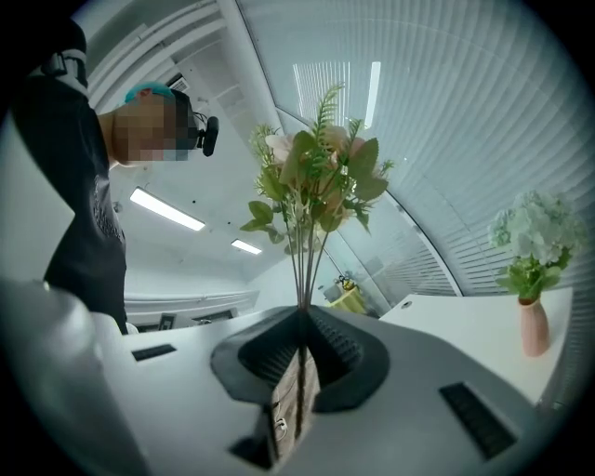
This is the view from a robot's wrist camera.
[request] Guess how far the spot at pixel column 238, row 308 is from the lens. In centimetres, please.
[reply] Approx. 357.0 centimetres
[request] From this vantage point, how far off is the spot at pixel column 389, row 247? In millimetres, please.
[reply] Approx. 750 millimetres
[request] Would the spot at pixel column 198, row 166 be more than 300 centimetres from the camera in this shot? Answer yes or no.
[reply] No
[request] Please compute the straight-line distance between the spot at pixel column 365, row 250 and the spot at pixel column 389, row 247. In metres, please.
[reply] Approx. 0.391 metres
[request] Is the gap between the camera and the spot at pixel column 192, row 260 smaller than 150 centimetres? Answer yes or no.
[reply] No
